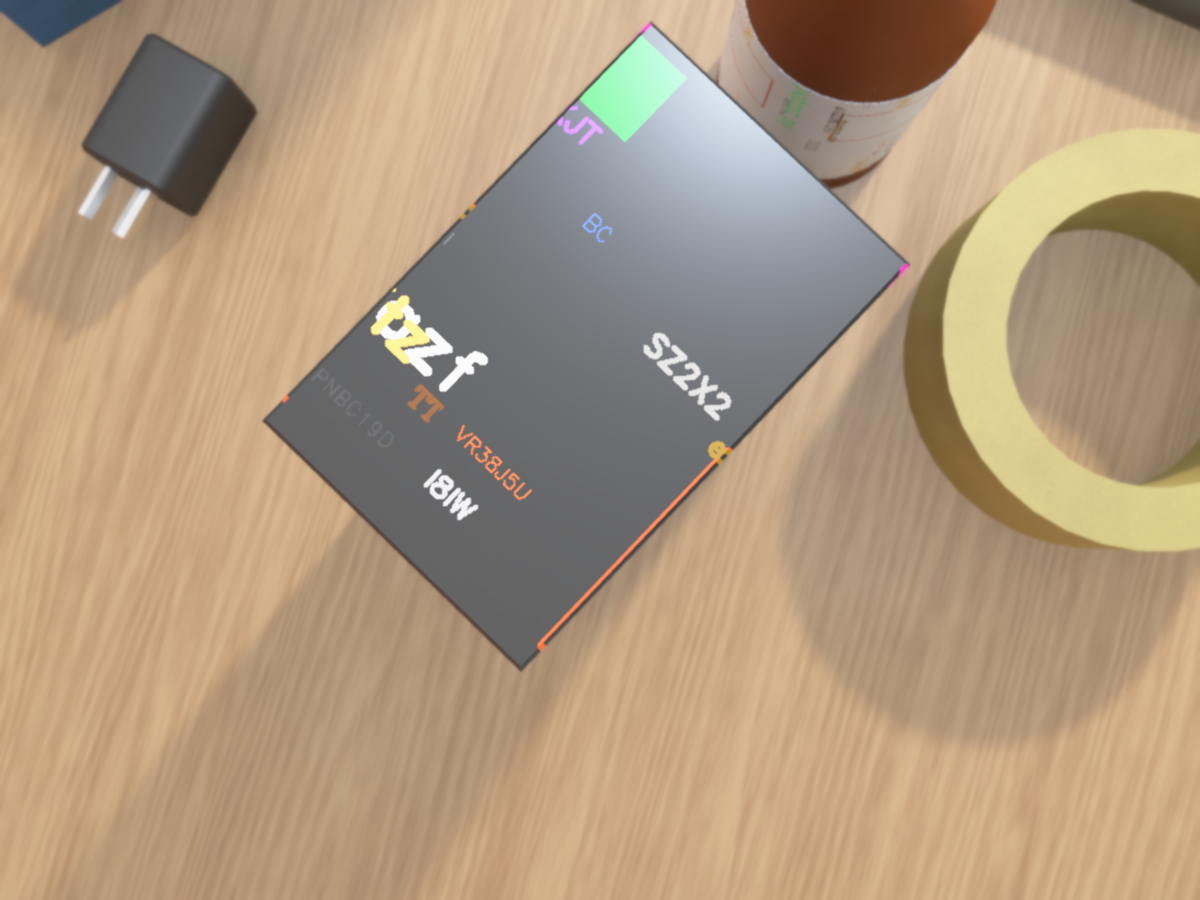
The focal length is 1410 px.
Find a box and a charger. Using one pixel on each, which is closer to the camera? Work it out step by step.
Box: at (585, 345), depth ~ 24.5 cm
Charger: at (165, 132), depth ~ 37.6 cm
Comparison: 24.5 < 37.6
Answer: box
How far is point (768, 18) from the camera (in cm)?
30.9
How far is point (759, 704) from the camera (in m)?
0.401
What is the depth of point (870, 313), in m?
0.407
